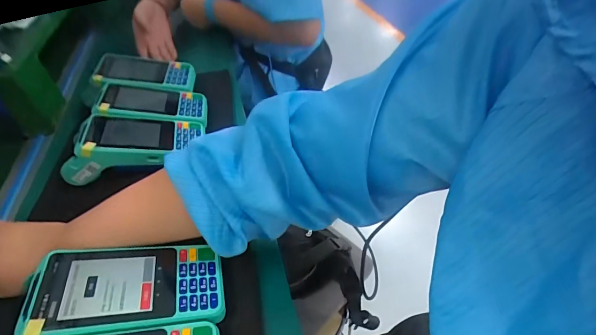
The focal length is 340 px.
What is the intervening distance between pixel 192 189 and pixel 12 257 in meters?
0.190

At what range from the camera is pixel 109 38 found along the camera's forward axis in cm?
95.8

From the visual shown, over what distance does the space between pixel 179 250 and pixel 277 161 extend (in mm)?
137

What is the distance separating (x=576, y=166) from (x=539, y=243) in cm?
4.6

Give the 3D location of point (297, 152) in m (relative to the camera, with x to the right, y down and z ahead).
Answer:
(-0.001, -0.011, 0.261)

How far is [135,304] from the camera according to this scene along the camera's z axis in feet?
0.903

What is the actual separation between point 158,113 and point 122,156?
0.092 meters

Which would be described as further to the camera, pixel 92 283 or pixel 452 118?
pixel 92 283

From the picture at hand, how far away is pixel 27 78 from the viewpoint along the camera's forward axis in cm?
52.6

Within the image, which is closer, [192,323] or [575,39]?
[575,39]

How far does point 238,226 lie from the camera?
11.12 inches

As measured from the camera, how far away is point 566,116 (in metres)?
0.162

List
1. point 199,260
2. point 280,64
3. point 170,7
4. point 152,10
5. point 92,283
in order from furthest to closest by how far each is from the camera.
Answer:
1. point 280,64
2. point 170,7
3. point 152,10
4. point 199,260
5. point 92,283

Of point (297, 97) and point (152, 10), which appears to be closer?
point (297, 97)

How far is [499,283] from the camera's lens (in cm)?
19.9

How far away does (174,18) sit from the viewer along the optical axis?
83.0cm

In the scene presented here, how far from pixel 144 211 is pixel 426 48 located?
28.9 cm

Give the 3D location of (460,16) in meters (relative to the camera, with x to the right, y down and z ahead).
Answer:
(0.102, -0.095, 0.214)

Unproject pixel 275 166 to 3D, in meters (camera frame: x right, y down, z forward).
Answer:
(-0.018, -0.001, 0.275)

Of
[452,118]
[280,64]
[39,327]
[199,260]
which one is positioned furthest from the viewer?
[280,64]

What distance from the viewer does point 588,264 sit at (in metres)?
0.156

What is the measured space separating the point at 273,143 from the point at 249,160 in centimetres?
2.3

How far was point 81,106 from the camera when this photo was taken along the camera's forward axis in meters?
0.555
